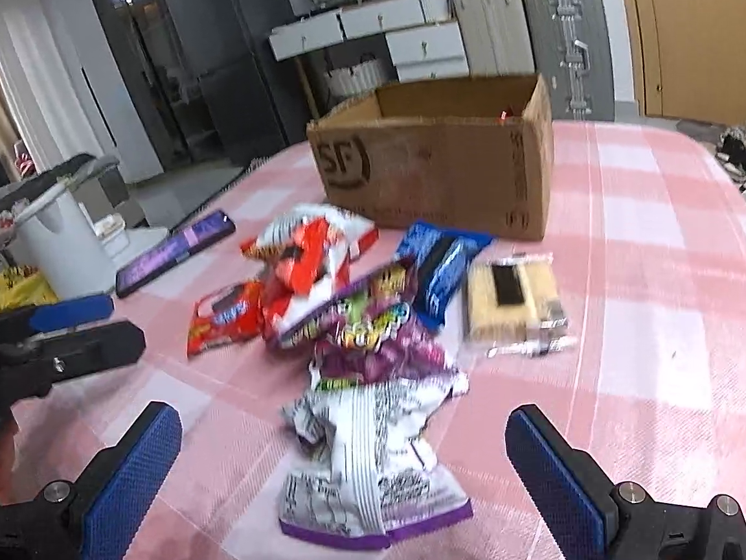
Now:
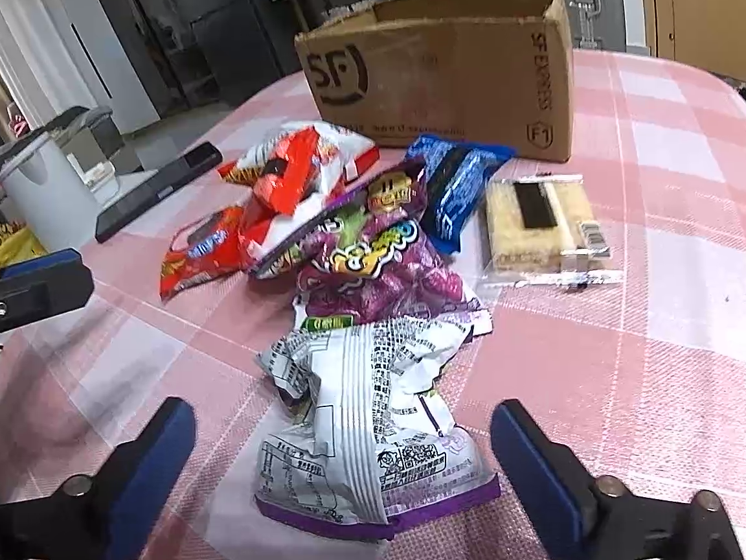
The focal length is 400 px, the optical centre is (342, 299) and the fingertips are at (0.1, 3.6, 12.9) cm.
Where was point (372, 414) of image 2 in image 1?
[374, 452]
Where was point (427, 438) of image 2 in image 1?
[415, 471]
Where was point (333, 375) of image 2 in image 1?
[345, 423]
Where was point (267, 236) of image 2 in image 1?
[287, 312]
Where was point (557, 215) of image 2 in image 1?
[526, 294]
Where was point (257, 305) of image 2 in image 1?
[276, 367]
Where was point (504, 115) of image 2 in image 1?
[486, 203]
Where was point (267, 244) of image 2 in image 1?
[287, 318]
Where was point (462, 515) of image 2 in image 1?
[443, 530]
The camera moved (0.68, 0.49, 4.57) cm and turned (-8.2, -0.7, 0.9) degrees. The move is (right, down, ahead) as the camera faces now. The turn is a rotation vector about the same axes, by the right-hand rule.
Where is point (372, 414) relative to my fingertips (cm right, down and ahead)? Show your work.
Match in image 1: (374, 452)
Lens distortion: too large to triangulate
Estimated depth ≈ 11.2 cm
Right of the camera = (x - centre x) × depth / focal length = (372 - 342) × 11.2 / 400 = 0.8 cm
Down from the camera = (y - centre y) × depth / focal length = (414 - 299) × 11.2 / 400 = 3.2 cm
Offset = (right, down, depth) - fingertips = (0.8, 3.2, 11.2) - (0.1, 3.6, 12.9) = (0.7, -0.4, -1.7) cm
If I closed now, would that point be between the fingertips? yes
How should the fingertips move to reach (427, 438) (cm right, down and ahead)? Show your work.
Match in image 1: (415, 471)
Lens distortion: too large to triangulate
Estimated depth ≈ 12.1 cm
Right of the camera ≈ 2.7 cm
Down from the camera ≈ 4.5 cm
Offset = (right, down, depth) - fingertips = (2.7, 4.5, 12.1) - (0.1, 3.6, 12.9) = (2.6, 0.9, -0.8) cm
If I closed now, would that point be between the fingertips? maybe
